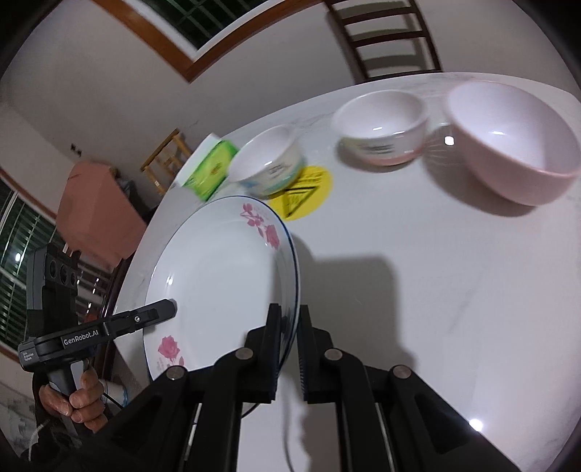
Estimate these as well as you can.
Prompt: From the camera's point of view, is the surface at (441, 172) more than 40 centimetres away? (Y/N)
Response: N

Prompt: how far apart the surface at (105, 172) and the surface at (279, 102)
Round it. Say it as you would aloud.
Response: one hundred eighty centimetres

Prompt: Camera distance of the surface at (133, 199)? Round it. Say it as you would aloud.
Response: two hundred six centimetres

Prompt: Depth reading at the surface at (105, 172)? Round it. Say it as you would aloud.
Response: one hundred fifty-three centimetres

